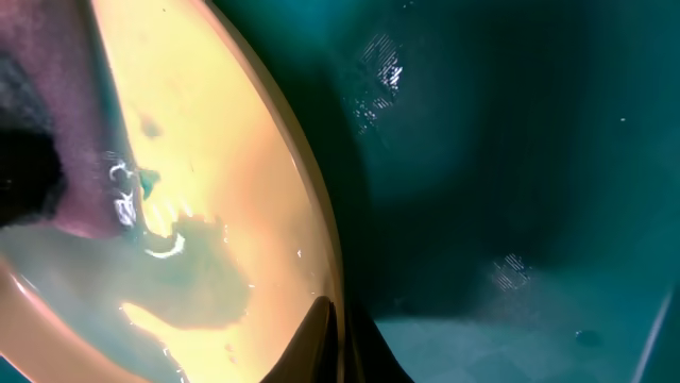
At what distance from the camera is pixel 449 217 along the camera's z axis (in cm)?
8.0

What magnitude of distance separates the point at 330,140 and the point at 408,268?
0.038 metres

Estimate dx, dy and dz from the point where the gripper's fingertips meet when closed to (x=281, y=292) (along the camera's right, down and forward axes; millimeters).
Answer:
(-16, -5, 7)

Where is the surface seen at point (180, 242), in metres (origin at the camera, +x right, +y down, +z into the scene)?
(-0.050, 0.016, 0.109)

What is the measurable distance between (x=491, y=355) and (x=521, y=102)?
6.6cm

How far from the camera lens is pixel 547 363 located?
0.283 ft

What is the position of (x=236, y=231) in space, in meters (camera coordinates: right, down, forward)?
(-0.029, 0.012, 0.099)

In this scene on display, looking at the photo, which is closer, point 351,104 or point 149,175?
point 351,104

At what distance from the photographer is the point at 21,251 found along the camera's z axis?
142 mm

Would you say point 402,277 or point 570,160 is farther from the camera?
point 402,277

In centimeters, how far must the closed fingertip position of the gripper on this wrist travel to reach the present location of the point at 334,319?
1.6

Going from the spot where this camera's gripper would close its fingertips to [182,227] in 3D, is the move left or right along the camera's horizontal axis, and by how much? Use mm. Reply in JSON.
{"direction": "left", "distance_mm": 47}

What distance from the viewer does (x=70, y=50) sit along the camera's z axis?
92 mm

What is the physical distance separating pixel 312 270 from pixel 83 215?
0.083m

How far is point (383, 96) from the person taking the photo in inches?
2.95

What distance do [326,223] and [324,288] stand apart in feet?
0.064

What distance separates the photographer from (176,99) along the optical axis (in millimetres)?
89

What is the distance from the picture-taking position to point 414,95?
0.239 ft

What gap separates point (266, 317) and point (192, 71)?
7.4cm

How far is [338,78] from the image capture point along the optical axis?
0.077m

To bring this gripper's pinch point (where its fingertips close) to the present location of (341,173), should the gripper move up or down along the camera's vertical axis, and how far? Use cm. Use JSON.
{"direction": "up", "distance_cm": 3.9}

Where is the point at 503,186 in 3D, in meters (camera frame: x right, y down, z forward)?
(0.036, -0.001, 0.074)

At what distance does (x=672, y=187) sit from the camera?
0.211 ft

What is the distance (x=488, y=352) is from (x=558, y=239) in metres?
0.037

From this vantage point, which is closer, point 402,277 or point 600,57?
point 600,57
